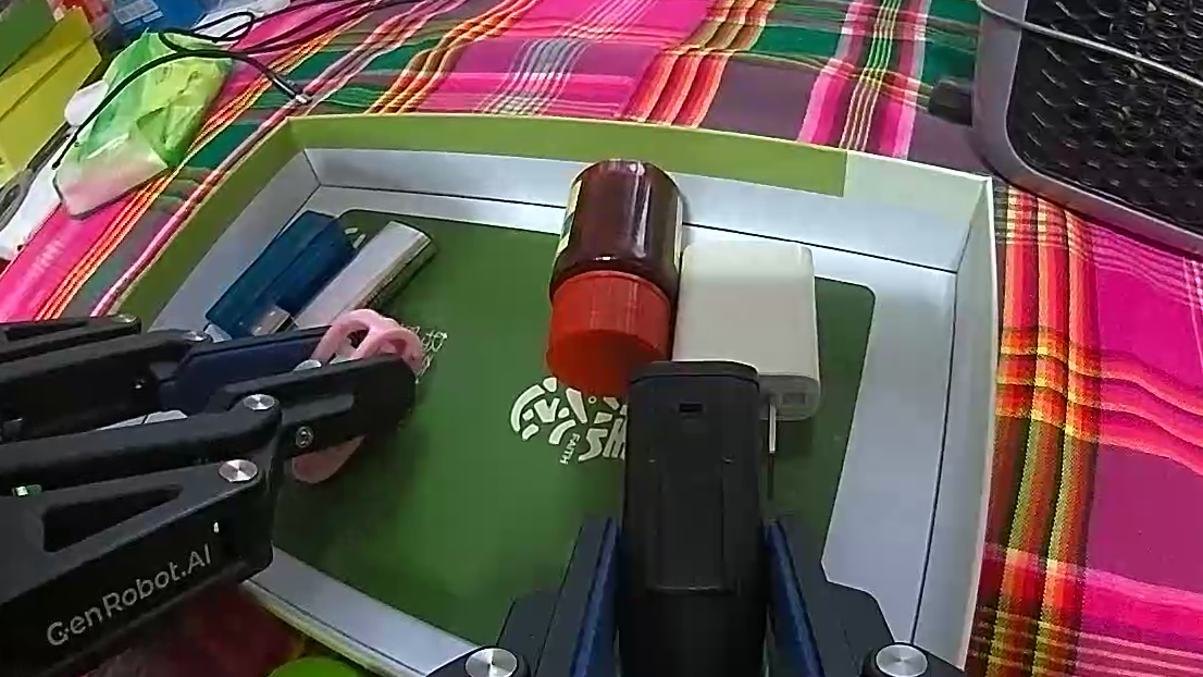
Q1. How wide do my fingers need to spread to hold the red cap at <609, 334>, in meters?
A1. 0.03 m.

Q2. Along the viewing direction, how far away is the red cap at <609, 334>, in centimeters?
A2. 14 cm.

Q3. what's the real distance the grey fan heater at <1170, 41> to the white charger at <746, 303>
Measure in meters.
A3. 0.14 m.

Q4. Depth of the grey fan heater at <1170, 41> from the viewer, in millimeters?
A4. 130 mm.

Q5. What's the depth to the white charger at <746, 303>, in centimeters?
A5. 15 cm.

